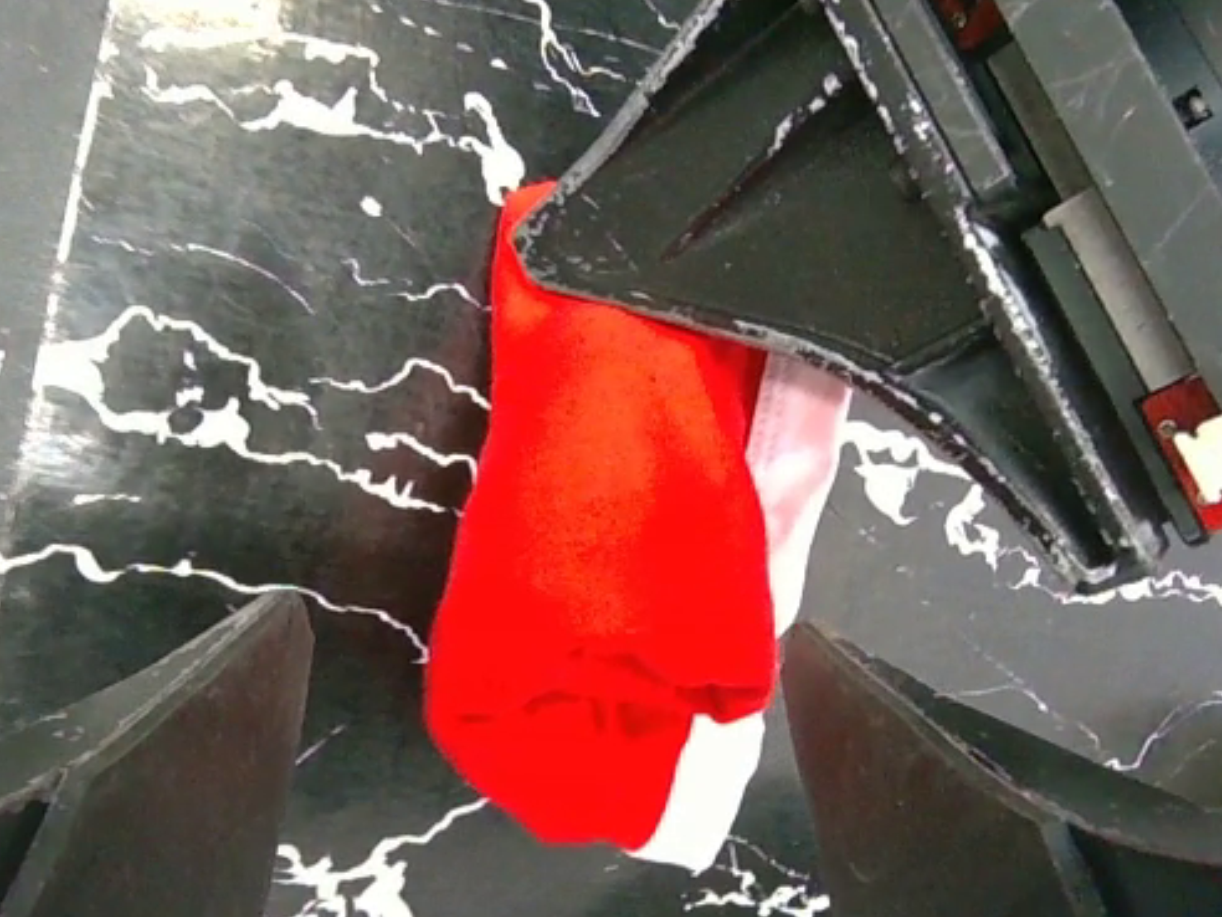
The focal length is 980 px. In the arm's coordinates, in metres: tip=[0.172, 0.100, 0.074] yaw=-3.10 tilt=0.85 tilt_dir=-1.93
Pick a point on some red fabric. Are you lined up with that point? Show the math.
Red fabric: at (604, 615)
Where the gripper would land if it went straight down: (513, 630)
Gap right in the image ≈ 0.013 m
Gap up in the image ≈ 0.002 m
Image right, in the arm's axes = (cos(yaw), sin(yaw)) = (cos(-3.10), sin(-3.10)) = (-0.999, -0.042)
Image up, in the arm's axes = (-sin(yaw), cos(yaw)) = (0.042, -0.999)
Move = gap right · image right + gap up · image up = 0.013 · (-0.999, -0.042) + 0.002 · (0.042, -0.999) = (-0.013, -0.003) m
New position = tip + move = (0.172, 0.100) + (-0.013, -0.003) = (0.159, 0.097) m
Length of the move = √((-0.013)² + (-0.003)²) = 0.013 m
Lined up (within 0.02 m)? 0.013 < 0.02, so yes
